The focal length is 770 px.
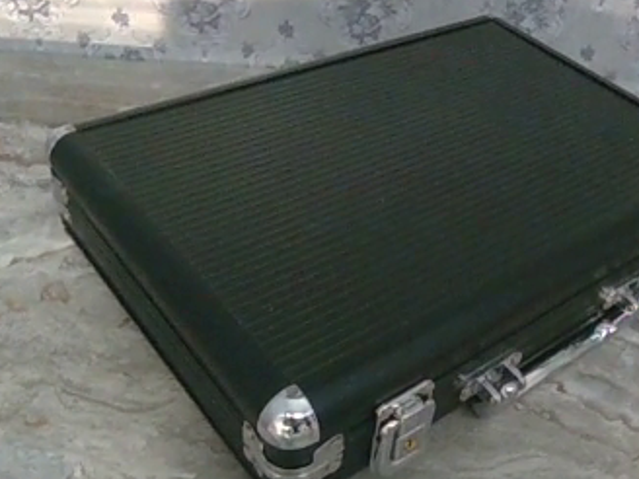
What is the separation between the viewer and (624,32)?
1.852 ft

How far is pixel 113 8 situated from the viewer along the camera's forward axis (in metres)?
0.556

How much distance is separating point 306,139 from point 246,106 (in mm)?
40

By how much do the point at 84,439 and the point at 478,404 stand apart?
16.4cm

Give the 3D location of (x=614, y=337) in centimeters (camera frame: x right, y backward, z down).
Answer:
(15.1, -37.5, 5.0)

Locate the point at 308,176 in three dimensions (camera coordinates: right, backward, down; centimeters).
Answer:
(-0.4, -34.9, -2.8)

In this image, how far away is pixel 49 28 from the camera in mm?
565

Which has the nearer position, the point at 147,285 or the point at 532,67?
the point at 147,285

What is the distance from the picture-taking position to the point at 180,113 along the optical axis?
0.380m

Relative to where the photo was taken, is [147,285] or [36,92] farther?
[36,92]

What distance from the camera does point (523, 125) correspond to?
394 millimetres

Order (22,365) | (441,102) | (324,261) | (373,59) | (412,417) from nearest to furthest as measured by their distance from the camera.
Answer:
(412,417) < (324,261) < (22,365) < (441,102) < (373,59)

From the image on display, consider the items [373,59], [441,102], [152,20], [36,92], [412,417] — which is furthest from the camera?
[152,20]

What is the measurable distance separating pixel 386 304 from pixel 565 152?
14.7 centimetres

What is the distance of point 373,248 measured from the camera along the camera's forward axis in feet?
1.029

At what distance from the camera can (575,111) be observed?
1.335ft

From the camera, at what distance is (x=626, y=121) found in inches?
15.83

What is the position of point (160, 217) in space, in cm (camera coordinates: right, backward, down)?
(-6.4, -32.2, -0.9)

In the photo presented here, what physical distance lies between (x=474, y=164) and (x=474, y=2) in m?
0.233

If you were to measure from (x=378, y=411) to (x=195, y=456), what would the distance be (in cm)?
8.8

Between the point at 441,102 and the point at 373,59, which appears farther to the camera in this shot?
the point at 373,59

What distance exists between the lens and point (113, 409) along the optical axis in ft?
1.086

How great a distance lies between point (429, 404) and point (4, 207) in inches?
10.38
